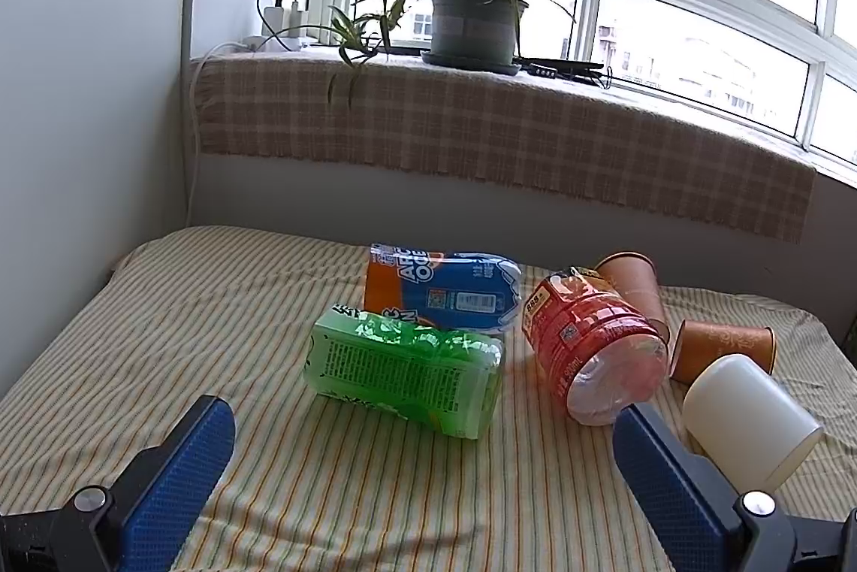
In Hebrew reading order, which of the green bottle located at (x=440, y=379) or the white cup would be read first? the white cup
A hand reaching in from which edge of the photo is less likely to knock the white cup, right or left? left
